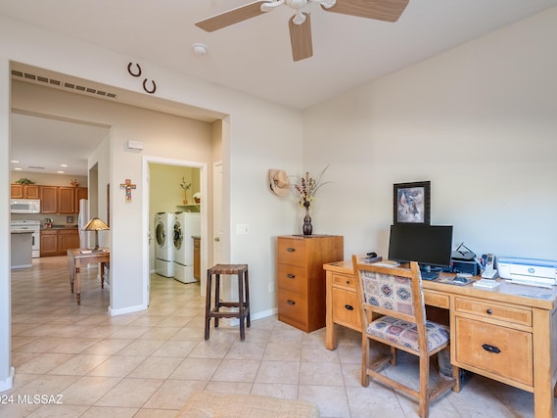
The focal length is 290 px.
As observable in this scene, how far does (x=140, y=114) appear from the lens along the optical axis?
399 cm

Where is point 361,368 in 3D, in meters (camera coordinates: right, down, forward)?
(0.63, 1.20, 2.18)

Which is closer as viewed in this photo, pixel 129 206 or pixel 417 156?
pixel 417 156

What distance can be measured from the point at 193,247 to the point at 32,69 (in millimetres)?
3685

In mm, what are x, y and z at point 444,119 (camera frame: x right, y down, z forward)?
(1486, -793, 2546)

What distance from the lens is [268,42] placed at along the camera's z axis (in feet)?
8.02

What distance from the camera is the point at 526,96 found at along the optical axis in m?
2.09

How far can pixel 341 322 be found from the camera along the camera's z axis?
8.62 feet

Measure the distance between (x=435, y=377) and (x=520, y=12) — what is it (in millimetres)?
2753

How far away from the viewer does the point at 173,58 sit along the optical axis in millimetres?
2727

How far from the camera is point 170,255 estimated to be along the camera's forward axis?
19.8ft

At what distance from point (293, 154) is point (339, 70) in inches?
50.4

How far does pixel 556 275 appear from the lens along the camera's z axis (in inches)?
70.5

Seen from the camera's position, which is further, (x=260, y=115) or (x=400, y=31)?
(x=260, y=115)

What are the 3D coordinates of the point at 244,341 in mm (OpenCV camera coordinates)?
(-332, 1306, 2919)

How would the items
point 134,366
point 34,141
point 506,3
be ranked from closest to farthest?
point 506,3 → point 134,366 → point 34,141

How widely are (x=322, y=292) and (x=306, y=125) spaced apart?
220 centimetres

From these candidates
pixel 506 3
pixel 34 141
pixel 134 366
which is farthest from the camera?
pixel 34 141

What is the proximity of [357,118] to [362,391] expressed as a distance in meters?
2.64

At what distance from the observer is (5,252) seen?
85.9 inches

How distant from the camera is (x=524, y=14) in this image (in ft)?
6.67

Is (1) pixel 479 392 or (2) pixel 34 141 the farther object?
(2) pixel 34 141

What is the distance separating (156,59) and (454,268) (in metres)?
3.16
